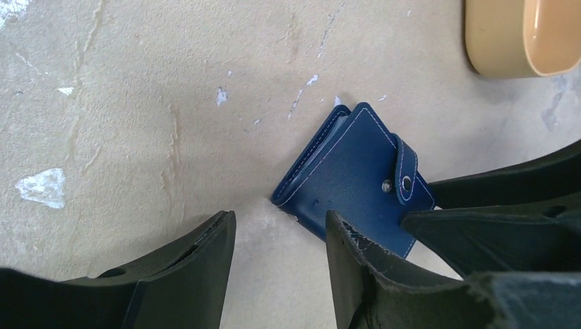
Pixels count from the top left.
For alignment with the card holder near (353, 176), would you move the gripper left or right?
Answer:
right
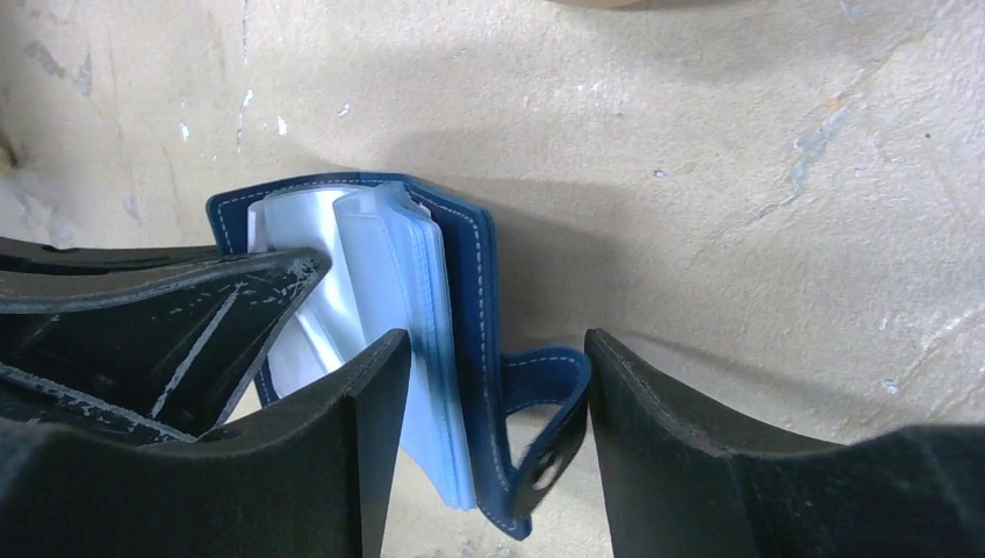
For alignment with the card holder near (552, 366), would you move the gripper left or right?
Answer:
right
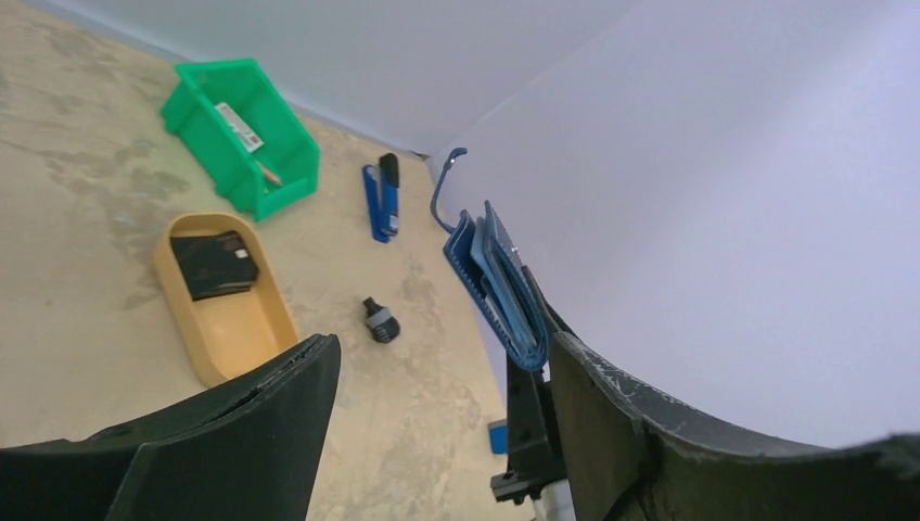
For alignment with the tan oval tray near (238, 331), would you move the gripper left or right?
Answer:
left
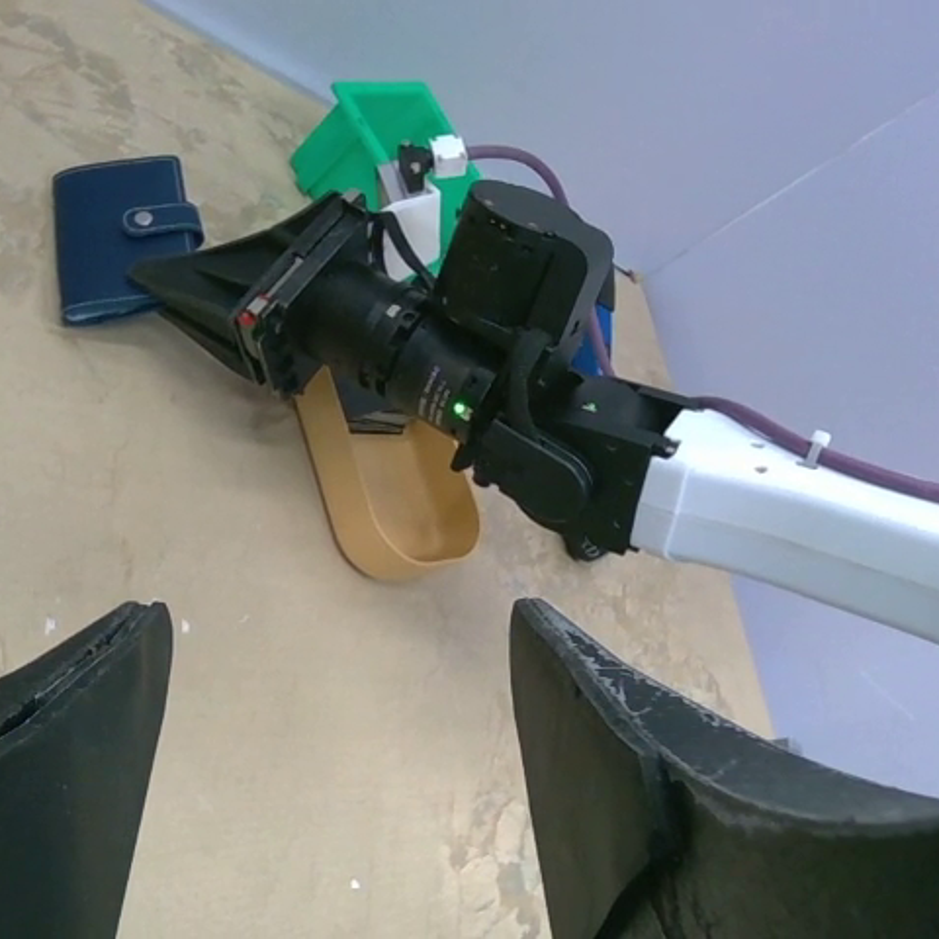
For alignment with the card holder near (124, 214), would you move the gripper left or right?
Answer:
left
